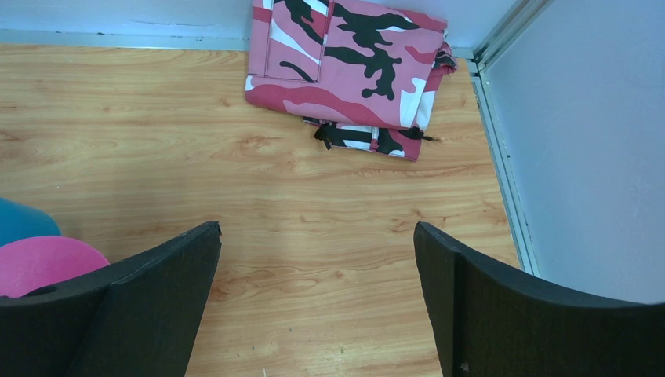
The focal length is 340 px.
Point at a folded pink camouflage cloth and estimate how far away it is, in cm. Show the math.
Pixel: (345, 71)
Edge pixels: (249, 61), (437, 87)
Span in pixels = sqrt((437 - 249)^2 + (87 - 61)^2) = 190 px
Physical span ≈ 26.0 cm
Distance from the camera = focal length * physical span / span in pixels = 340 * 26.0 / 190 = 46.5 cm
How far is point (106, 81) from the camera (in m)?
0.45
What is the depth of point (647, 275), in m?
0.38
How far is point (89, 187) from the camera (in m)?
0.40
